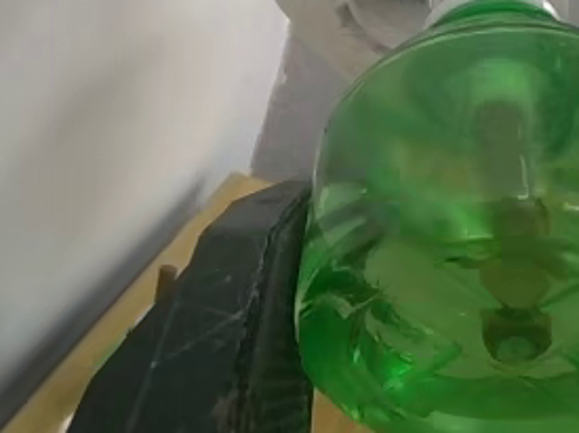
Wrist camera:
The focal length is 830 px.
The actual distance between the spot at (487, 284) and the spot at (567, 116) is close to 1.8 cm.
Of the two, the spot at (45, 246) and the spot at (567, 116), the one nearest the camera is the spot at (567, 116).
The photo places the spot at (487, 284) at a depth of 7.4 cm.
From where the picture was taken, the spot at (384, 257) is about 7.4 cm away.
